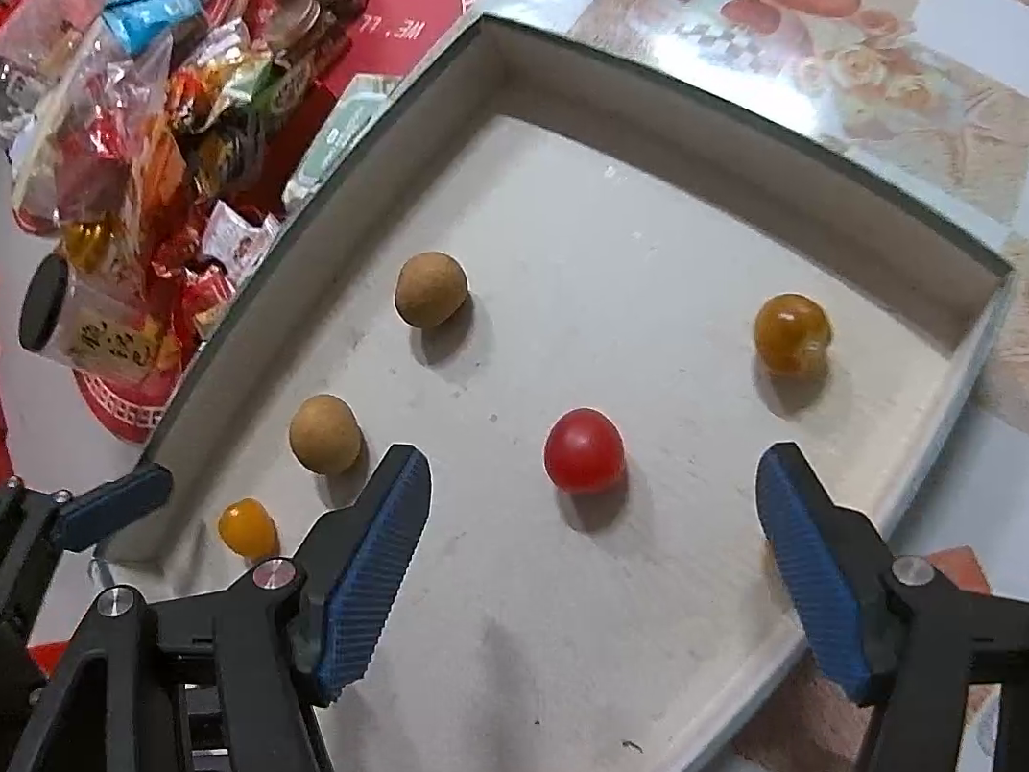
Operator: If you crop this photo a little at a time from the top edge, which of the tan round fruit near (432,283) or the red tomato near (582,456) gets cut off first?
Robot: the tan round fruit
Operator: Cutting away the image from the bottom up, is the tan round fruit near (432,283) gone before the red tomato near (582,456)?
Robot: no
